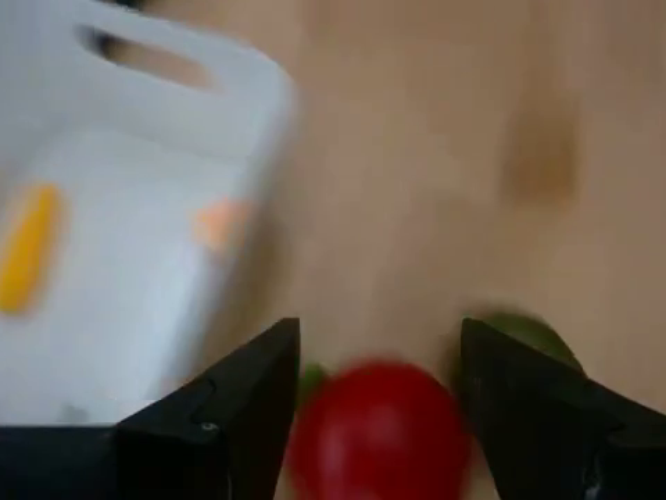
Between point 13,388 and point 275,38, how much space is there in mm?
239

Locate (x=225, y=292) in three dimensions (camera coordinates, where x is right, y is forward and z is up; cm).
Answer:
(-5.2, 21.9, -2.1)

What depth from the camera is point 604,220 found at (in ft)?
0.839

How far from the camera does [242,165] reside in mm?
240

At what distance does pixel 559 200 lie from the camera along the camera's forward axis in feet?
0.848

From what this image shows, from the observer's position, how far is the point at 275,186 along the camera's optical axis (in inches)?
9.68

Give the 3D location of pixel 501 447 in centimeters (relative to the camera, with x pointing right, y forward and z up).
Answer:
(3.1, 8.1, -3.6)

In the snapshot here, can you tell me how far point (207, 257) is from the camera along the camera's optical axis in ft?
0.736

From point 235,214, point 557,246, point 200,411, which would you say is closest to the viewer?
point 200,411

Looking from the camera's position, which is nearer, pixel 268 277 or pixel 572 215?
pixel 268 277

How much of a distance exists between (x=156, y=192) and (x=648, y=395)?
0.270m

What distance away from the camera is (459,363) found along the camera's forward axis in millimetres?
217

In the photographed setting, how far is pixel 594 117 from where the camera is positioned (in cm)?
28.6

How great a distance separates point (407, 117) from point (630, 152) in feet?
0.472

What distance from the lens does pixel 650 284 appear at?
242mm

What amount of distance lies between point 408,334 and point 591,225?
129mm

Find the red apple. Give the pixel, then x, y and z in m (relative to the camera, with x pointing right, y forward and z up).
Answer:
[379, 434], at (0.015, 0.148, -0.061)

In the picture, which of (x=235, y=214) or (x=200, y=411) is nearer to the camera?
(x=200, y=411)
